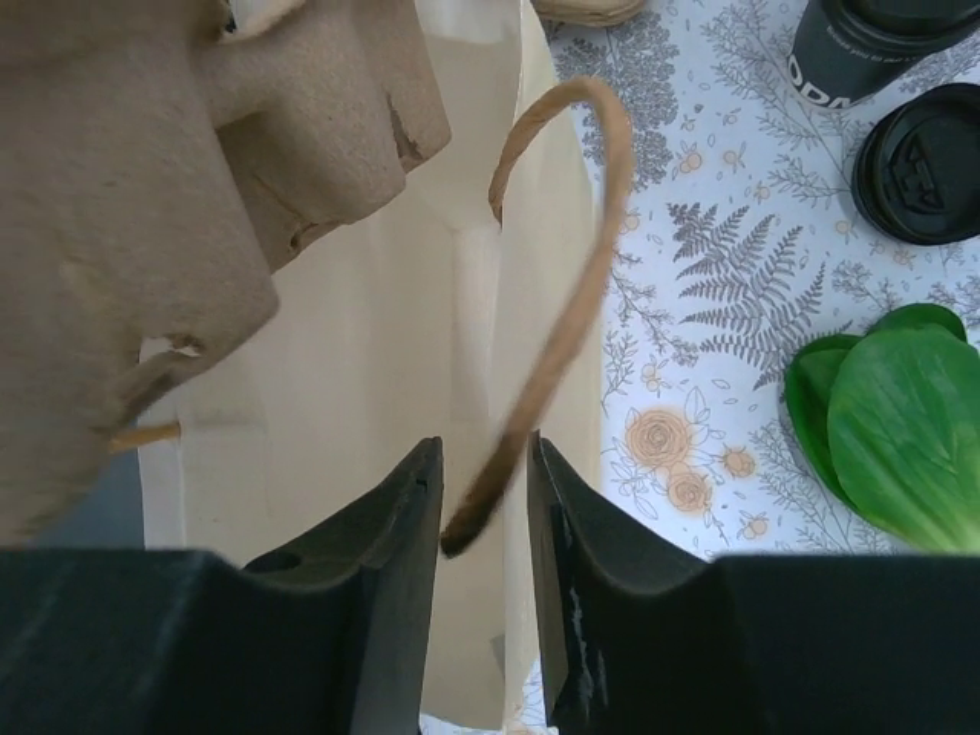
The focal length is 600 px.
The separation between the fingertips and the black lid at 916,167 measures 37.1 cm.
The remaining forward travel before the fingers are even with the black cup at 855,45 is 25.0 cm.
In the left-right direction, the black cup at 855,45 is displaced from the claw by 19.0 cm to the right.
